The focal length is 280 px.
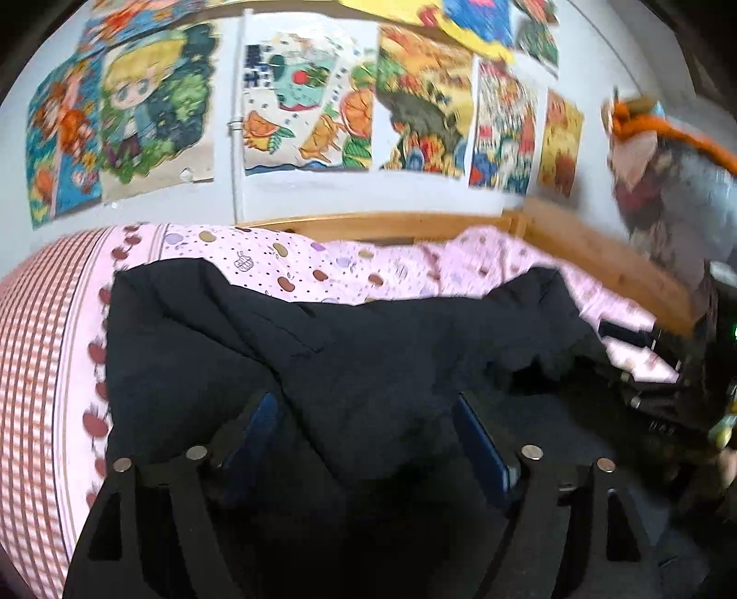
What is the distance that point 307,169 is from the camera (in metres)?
0.494

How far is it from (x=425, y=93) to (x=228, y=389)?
2.163ft

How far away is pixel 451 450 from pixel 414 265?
292 millimetres

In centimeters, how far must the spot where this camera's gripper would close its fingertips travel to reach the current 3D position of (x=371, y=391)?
2.0

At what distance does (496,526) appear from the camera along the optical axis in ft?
0.307

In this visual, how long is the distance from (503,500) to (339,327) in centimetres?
13.8

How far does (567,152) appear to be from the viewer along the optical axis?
0.683 metres

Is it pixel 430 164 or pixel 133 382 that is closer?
pixel 133 382

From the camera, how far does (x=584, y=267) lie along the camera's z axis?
20.93 inches

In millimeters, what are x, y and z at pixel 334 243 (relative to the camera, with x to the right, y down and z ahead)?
(-40, -101, 367)

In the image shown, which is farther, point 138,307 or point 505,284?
point 505,284

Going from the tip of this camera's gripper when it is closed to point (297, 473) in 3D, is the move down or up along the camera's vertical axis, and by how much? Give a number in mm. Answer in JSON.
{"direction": "down", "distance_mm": 38}

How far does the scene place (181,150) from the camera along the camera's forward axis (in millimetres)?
372

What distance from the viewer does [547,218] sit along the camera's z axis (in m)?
0.629

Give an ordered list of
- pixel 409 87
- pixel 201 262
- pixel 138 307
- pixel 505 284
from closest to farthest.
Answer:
pixel 138 307
pixel 201 262
pixel 505 284
pixel 409 87

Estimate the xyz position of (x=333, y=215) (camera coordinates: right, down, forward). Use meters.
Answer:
(-0.059, -0.205, 0.530)

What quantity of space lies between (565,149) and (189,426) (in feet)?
3.828

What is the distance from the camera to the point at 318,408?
142 mm

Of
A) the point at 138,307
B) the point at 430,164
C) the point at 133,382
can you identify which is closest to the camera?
the point at 133,382

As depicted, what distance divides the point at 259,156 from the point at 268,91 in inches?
5.31

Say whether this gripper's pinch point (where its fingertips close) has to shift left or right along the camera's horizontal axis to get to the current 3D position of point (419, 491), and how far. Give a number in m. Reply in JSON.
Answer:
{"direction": "right", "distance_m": 0.026}

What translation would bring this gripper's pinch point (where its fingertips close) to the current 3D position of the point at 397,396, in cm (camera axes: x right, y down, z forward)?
(1.8, 0.6, 1.9)

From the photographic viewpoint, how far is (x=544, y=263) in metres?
0.426

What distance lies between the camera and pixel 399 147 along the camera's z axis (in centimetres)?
53.3

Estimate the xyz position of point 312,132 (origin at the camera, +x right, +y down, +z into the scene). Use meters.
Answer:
(-0.098, -0.360, 0.453)

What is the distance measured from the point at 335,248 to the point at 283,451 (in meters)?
0.279

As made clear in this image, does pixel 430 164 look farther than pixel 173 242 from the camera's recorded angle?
Yes
